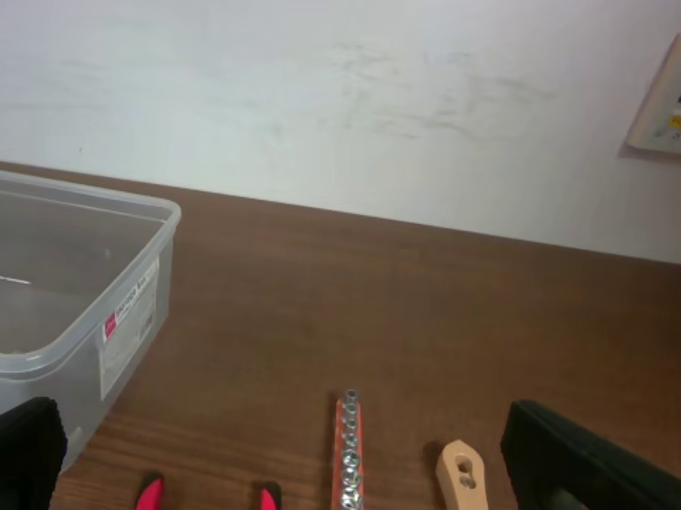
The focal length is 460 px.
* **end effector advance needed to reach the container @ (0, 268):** 29 cm
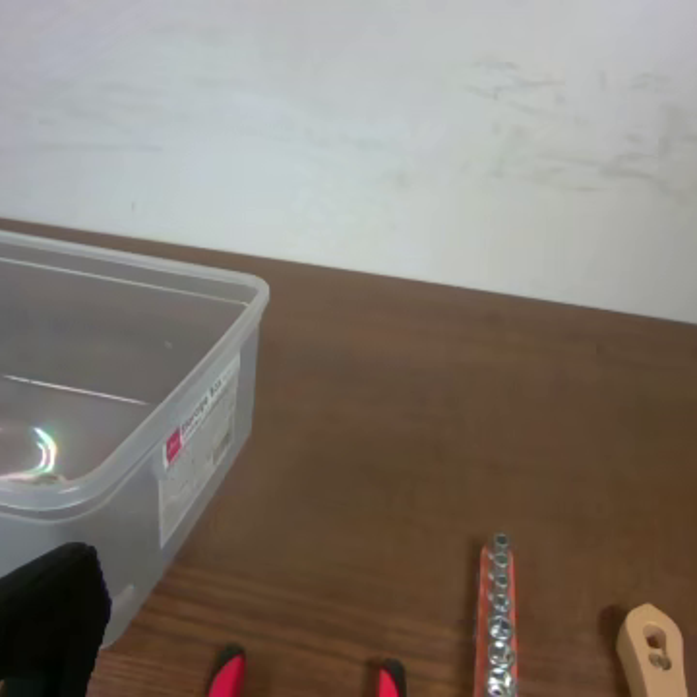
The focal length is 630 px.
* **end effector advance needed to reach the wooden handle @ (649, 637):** 13 cm
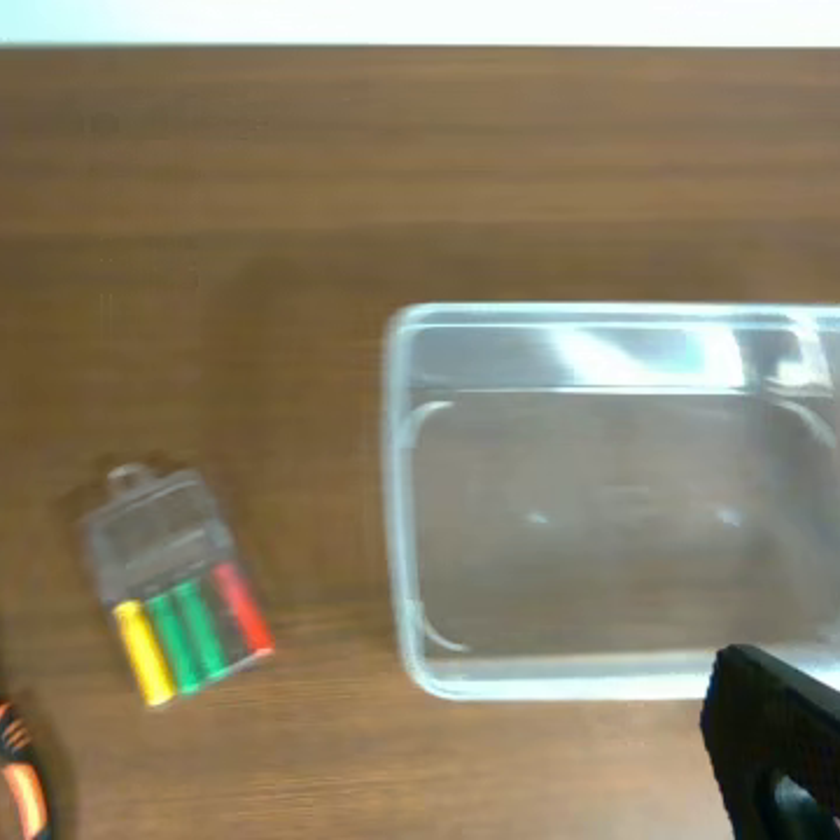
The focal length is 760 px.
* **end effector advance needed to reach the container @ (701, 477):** 33 cm
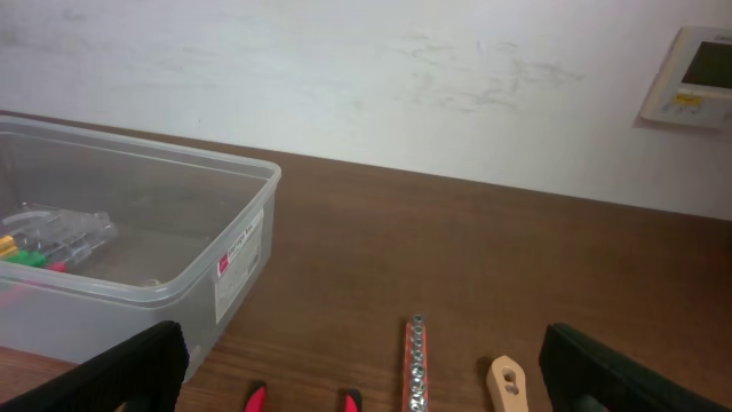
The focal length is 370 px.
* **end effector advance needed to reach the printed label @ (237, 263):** 16 cm
